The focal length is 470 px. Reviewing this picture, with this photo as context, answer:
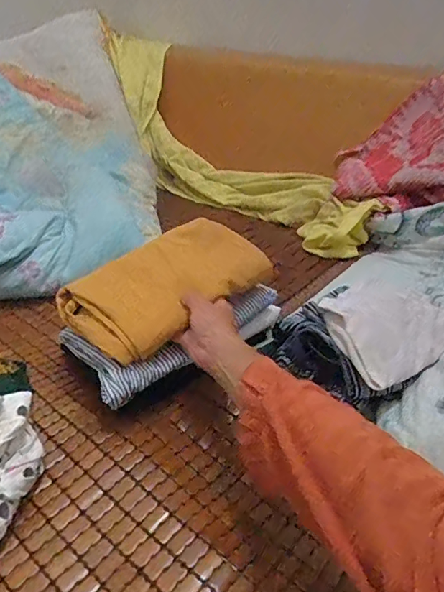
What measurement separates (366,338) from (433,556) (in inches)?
11.77

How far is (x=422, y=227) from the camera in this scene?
2.803ft

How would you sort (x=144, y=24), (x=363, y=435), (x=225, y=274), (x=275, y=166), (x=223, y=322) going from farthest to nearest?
1. (x=144, y=24)
2. (x=275, y=166)
3. (x=225, y=274)
4. (x=223, y=322)
5. (x=363, y=435)

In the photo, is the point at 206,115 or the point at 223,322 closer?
the point at 223,322

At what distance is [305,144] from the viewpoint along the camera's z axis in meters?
1.105

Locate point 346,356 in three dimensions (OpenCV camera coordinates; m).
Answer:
(0.140, 0.068, 0.525)

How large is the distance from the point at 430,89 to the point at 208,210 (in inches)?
21.66

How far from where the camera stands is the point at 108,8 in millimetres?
1545

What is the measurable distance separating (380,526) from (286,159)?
1046 millimetres

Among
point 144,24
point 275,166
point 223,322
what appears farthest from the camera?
point 144,24

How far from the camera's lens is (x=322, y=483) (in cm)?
32.3

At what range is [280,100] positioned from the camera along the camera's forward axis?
105.9 cm

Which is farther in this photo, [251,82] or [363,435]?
[251,82]

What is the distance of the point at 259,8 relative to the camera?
3.416ft

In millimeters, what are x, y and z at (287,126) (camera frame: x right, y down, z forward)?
(155, -399, 1101)

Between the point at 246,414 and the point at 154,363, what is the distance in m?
0.178

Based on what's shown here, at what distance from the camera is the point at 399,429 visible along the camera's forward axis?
0.474 meters

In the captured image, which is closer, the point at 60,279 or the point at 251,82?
the point at 60,279

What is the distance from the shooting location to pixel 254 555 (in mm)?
427

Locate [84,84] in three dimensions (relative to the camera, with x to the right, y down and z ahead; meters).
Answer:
(-0.380, -0.585, 1.289)

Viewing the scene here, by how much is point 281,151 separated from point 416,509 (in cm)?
103.5

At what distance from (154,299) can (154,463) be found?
0.623 ft

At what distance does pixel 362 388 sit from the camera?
20.46 inches
